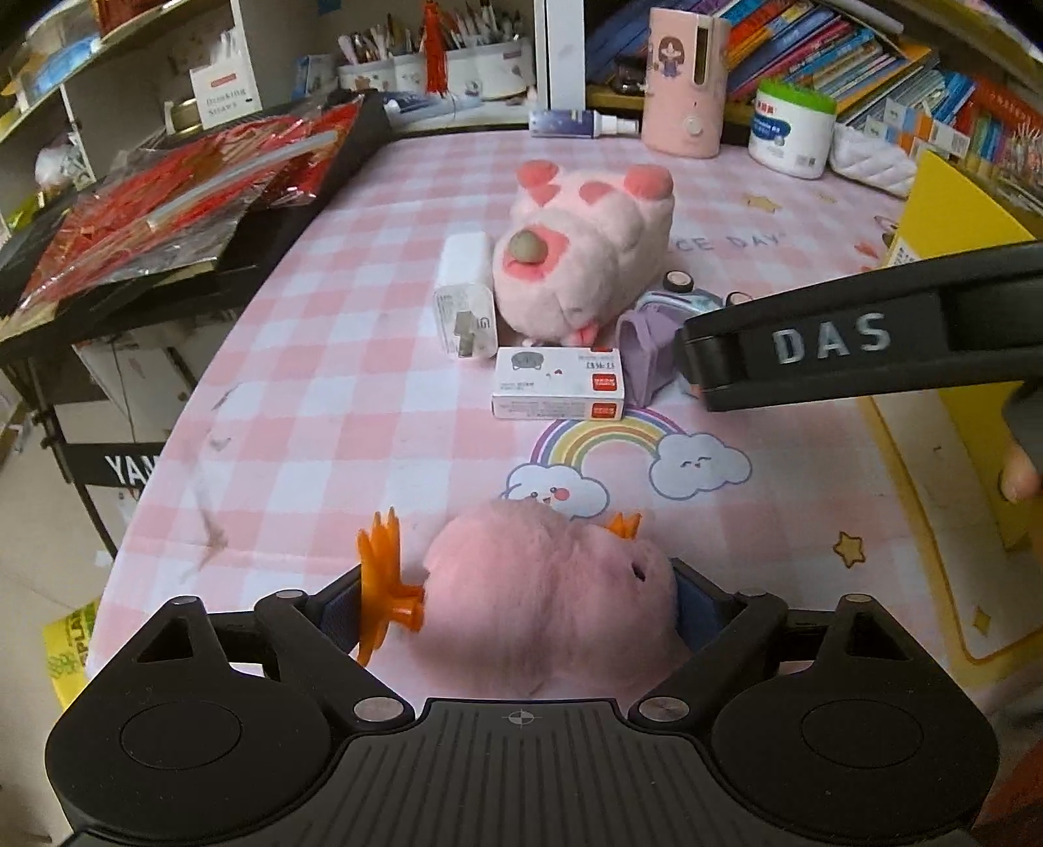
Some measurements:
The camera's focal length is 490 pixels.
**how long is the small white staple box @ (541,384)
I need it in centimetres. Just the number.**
5.4

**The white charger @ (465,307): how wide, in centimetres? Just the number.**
2.6

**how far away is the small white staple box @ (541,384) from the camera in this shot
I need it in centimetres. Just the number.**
20.3

